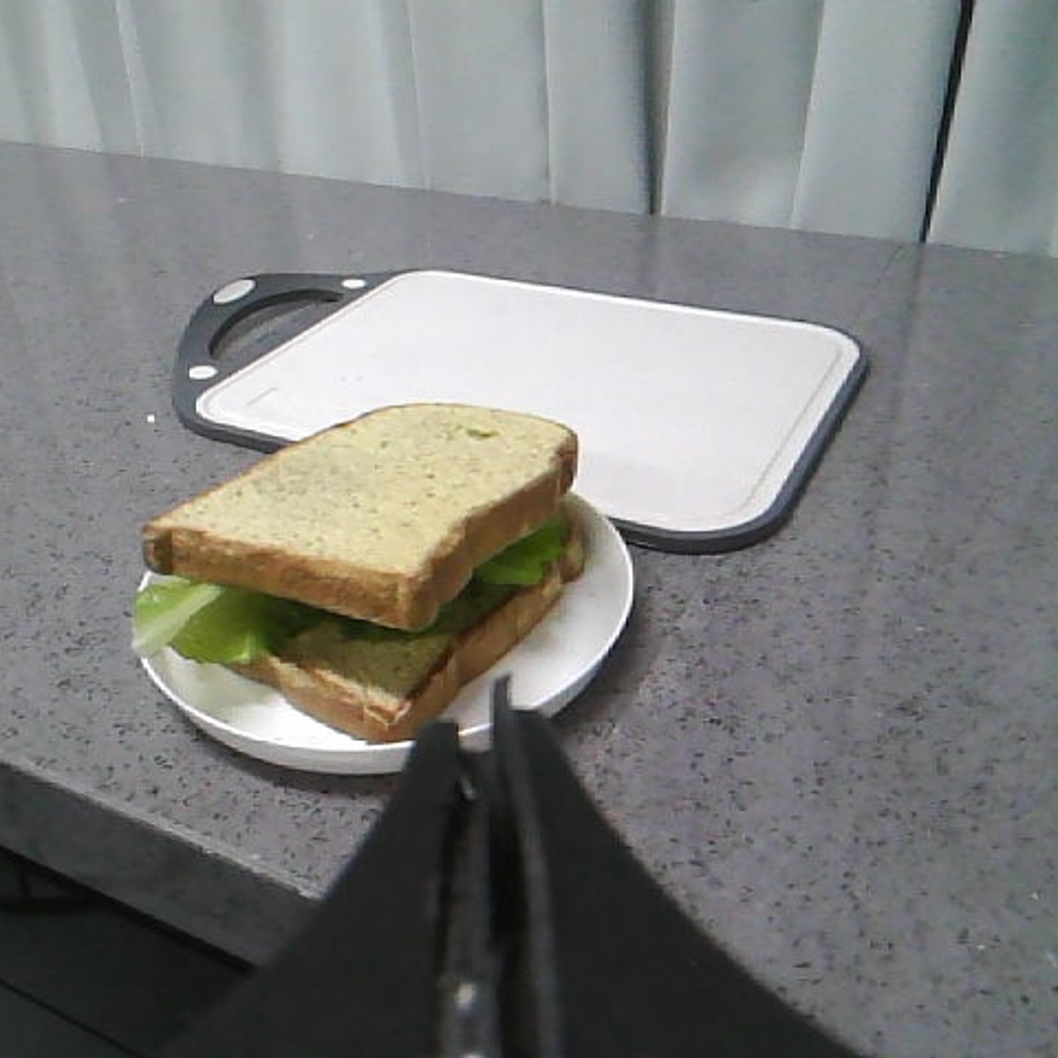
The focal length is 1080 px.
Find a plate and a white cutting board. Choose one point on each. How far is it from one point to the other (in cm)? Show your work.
Plate: at (556, 660), depth ≈ 37.9 cm
White cutting board: at (704, 413), depth ≈ 53.1 cm
Difference in the image plane ≈ 13.0 cm
Depth difference = 53.1 - 37.9 = 15.2 cm
Total distance = sqrt(difference in the image plane^2 + depth difference^2) = sqrt(13.0^2 + 15.2^2) = 20.0 cm
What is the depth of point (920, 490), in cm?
47.7
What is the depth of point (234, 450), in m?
0.536
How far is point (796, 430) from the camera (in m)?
0.511
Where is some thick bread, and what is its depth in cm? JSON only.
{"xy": [371, 519], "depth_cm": 34.7}
